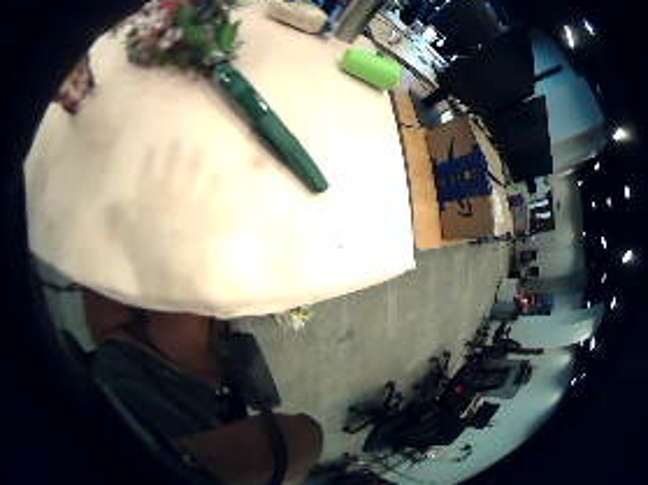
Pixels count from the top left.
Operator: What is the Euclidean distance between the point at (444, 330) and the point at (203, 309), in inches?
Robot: Estimated: 99.4in.
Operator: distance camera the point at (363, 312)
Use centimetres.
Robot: About 124.6cm.
